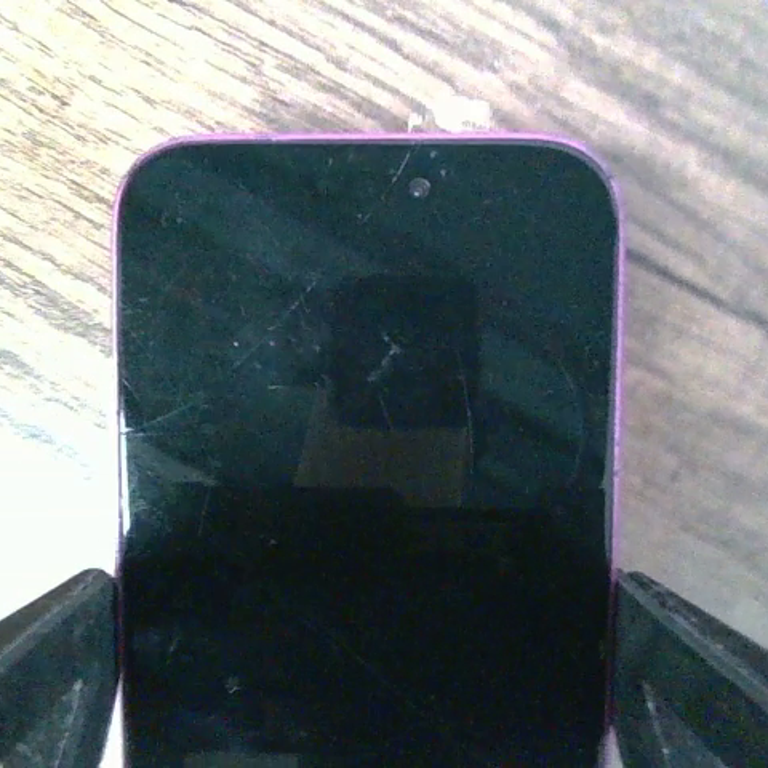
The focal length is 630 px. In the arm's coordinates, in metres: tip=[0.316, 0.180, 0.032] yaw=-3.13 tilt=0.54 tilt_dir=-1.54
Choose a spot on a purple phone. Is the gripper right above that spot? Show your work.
Purple phone: at (365, 447)
Spot straight below the gripper: (362, 609)
Gap right in the picture ≈ 0.001 m
Gap up in the picture ≈ 0.024 m
Picture right, in the arm's axes = (cos(yaw), sin(yaw)) = (cos(-3.13), sin(-3.13)) = (-1.000, -0.012)
Picture up, in the arm's axes = (-sin(yaw), cos(yaw)) = (0.012, -1.000)
Move = gap right × picture right + gap up × picture up = 0.001 × (-1.000, -0.012) + 0.024 × (0.012, -1.000) = (-0.001, -0.024) m
Target = tip + move = (0.316, 0.180) + (-0.001, -0.024) = (0.315, 0.156) m
Length of the move = √((-0.001)² + (-0.024)²) = 0.024 m
Lined up (within 0.02 m)? 0.024 ≥ 0.02, so no
